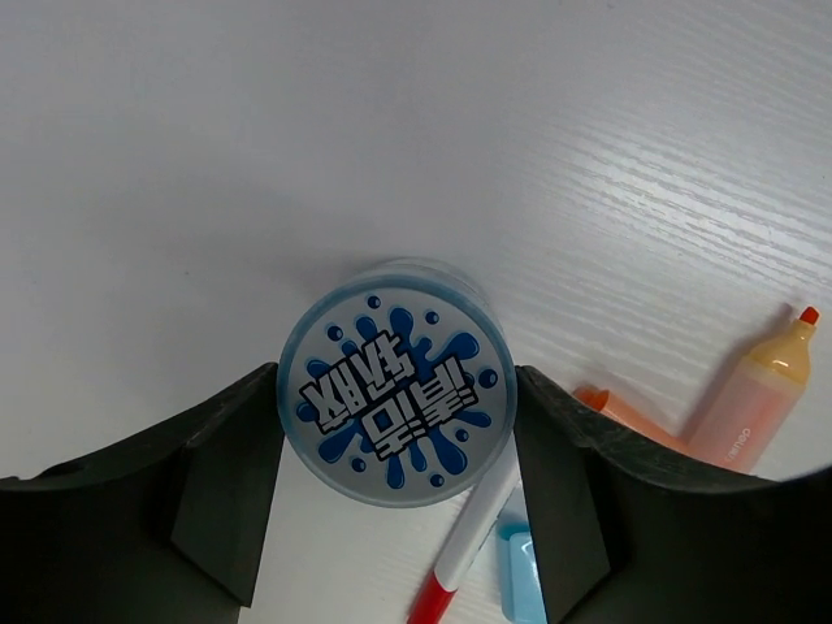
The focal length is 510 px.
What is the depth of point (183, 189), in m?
0.196
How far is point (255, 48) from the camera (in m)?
0.184
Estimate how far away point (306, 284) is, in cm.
19.8
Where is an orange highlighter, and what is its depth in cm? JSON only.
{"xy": [767, 384], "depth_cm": 17.7}
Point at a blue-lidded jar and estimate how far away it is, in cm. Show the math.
Position in the image: (397, 384)
Endpoints: (293, 447), (501, 333)
Apparent span = √((501 − 293)² + (447 − 333)²) = 237 px
Actual span ≈ 6.2 cm
Distance from the camera = focal length × actual span / apparent span = 510 × 6.2 / 237 = 13.3 cm
